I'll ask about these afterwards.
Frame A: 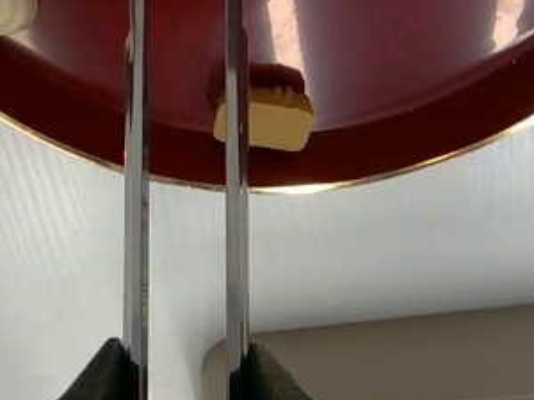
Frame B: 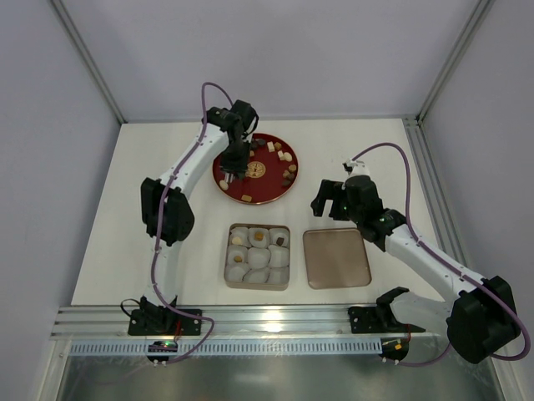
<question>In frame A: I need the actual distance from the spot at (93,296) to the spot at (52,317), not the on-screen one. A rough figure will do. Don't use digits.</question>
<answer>twenty-three millimetres</answer>
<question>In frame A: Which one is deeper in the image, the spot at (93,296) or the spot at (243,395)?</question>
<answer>the spot at (93,296)</answer>
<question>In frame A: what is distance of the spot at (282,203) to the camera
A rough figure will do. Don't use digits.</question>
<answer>two hundred seventy-seven millimetres</answer>
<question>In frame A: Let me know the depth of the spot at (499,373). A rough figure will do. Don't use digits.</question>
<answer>two hundred seventy-nine millimetres</answer>
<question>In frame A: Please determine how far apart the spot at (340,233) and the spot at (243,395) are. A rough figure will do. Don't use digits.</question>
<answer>one hundred sixty-eight millimetres</answer>
